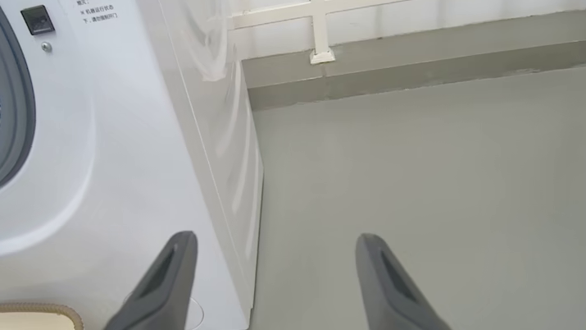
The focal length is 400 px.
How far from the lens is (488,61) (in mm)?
1051

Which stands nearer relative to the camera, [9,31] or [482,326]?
[9,31]

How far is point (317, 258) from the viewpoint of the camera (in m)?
0.619

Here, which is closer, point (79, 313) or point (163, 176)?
point (163, 176)

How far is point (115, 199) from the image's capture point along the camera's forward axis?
39.1 cm

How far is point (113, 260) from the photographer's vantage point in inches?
17.07

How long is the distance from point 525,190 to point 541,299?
0.231 meters

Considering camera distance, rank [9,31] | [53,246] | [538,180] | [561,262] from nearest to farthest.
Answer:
[9,31], [53,246], [561,262], [538,180]

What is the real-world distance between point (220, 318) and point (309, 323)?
4.62 inches

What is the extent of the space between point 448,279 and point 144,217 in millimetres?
405

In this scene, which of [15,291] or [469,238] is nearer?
[15,291]

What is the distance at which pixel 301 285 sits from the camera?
578mm

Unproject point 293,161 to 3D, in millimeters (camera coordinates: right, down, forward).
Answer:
(4, -7, 870)

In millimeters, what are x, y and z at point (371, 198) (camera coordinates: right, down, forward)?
(143, 61, 728)

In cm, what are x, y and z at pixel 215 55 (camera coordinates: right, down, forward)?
(-9.8, -14.1, 51.6)

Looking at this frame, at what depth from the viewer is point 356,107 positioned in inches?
41.34

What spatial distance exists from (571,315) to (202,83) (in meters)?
0.503

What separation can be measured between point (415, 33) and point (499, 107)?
42.2 centimetres

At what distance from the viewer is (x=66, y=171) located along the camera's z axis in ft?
1.276

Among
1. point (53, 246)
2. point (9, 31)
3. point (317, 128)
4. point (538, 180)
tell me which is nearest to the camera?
point (9, 31)

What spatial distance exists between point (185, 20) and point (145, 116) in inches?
4.84

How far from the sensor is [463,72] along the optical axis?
3.488 feet

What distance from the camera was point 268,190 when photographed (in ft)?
2.599
